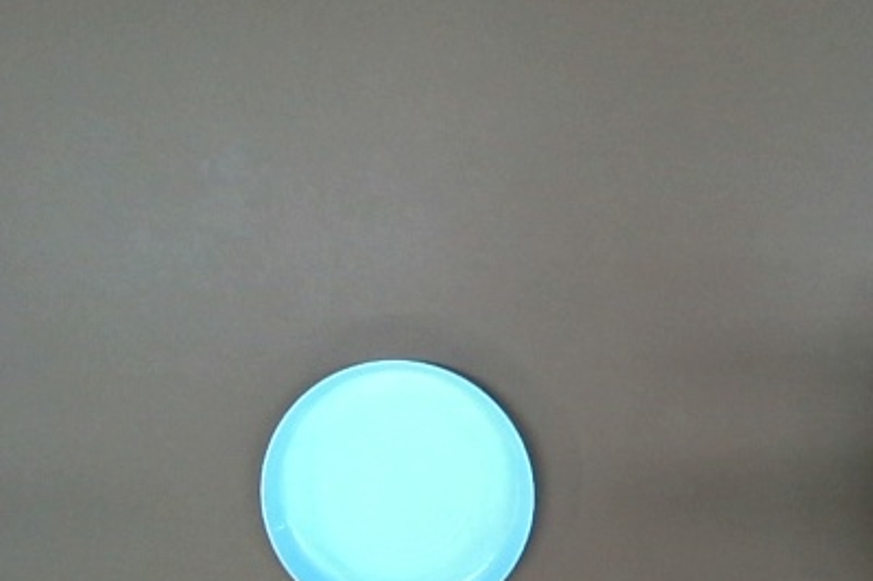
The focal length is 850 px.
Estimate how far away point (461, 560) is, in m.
0.594
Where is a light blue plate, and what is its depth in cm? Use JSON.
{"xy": [396, 466], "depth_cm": 58.9}
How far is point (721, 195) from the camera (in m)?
0.571
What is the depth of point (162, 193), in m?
0.569
